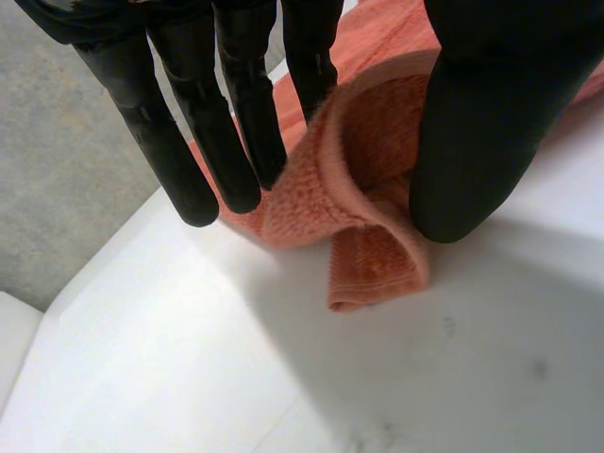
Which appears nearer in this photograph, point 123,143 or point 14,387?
point 14,387

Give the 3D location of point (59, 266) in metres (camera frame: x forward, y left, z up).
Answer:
(0.573, 0.379, -0.058)

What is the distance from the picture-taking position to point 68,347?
34.0 cm

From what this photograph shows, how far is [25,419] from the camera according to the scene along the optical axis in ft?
0.965

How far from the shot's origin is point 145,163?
1.924ft

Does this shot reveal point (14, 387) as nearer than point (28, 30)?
Yes

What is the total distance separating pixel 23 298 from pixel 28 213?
0.134 meters

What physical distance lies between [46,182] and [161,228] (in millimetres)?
278

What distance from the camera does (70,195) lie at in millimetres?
553

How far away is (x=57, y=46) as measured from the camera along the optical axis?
501 mm

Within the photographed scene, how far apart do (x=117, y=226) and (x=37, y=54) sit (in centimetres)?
25.9

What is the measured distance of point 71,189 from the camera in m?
0.552

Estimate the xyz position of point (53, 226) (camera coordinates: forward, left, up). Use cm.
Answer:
(55.5, 37.7, 0.4)

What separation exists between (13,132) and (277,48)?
414 mm

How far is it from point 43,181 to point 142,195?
134mm

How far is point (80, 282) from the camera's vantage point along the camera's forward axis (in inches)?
19.86

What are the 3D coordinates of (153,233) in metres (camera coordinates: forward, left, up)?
(0.403, 0.163, -0.004)

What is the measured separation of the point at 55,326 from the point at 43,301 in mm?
181

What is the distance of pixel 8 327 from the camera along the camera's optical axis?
47.4 cm

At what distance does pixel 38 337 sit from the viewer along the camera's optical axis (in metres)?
0.468
